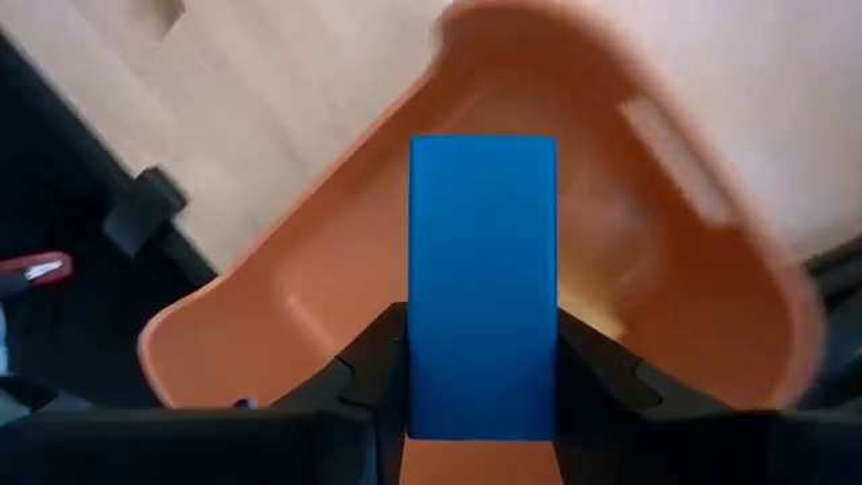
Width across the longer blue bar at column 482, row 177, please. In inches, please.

1.1 in

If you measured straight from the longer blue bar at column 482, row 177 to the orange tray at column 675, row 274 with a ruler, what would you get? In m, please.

0.144 m

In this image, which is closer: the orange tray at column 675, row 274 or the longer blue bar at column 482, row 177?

The longer blue bar

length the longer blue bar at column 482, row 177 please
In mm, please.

59 mm

